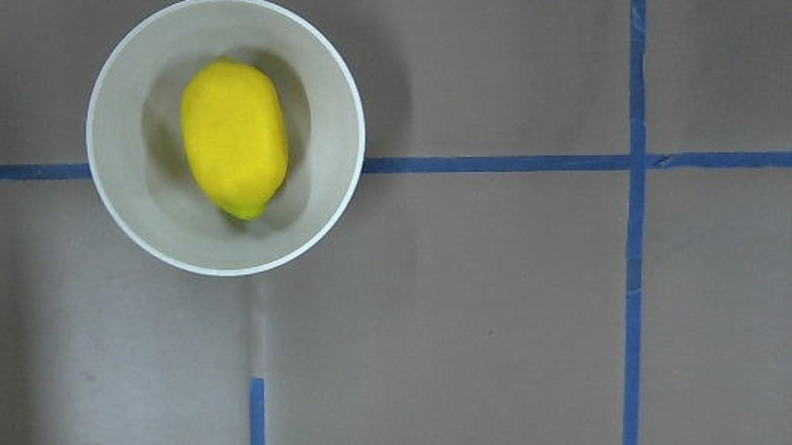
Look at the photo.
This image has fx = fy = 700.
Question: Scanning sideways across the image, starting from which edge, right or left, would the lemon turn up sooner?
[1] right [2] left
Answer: [2]

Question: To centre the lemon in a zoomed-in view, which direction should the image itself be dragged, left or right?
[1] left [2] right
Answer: [2]

